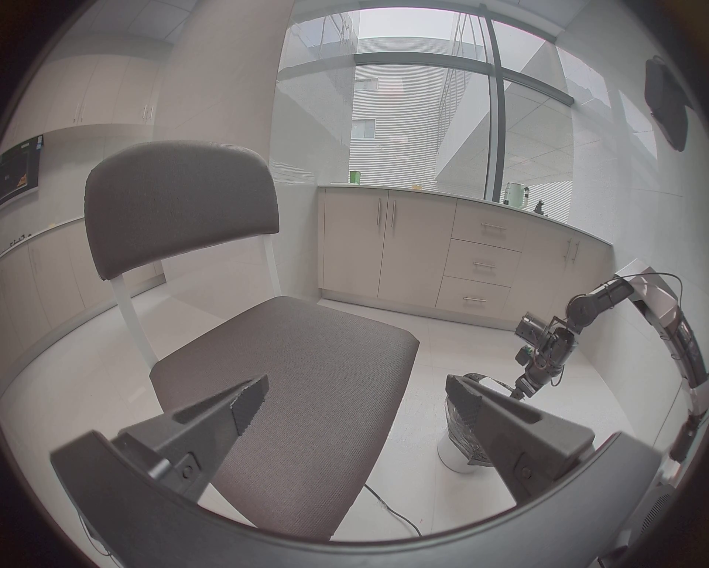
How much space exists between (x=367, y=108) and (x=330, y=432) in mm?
1995

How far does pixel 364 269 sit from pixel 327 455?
3.519 ft

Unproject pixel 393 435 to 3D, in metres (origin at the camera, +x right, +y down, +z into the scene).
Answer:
(0.139, 0.516, 0.542)

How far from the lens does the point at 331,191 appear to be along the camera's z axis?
3.455 feet

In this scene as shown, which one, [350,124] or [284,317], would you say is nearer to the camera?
[284,317]

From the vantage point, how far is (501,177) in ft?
3.541

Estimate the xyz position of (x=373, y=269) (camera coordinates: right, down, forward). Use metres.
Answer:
(0.125, -0.090, 1.174)

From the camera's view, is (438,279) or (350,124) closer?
(438,279)

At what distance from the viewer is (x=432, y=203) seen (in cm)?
93.9

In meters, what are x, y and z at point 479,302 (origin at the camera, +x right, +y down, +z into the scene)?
(0.787, 0.116, 1.058)

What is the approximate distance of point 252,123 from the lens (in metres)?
0.515

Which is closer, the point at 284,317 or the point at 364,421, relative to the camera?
the point at 364,421

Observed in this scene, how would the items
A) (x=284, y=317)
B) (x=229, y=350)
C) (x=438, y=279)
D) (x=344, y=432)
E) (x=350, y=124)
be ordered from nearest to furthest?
(x=344, y=432), (x=229, y=350), (x=284, y=317), (x=438, y=279), (x=350, y=124)

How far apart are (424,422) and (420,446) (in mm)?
99

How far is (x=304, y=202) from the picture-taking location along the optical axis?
952mm

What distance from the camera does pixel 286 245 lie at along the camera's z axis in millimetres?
872

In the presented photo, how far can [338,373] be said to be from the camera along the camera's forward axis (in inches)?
10.47

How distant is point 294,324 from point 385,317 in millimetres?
945

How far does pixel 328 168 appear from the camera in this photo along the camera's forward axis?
3.630 ft

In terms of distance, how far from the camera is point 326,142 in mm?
1002

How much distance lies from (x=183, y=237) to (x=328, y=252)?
0.979 meters

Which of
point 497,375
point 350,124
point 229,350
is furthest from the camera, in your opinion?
point 350,124

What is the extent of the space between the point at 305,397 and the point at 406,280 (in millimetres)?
1013
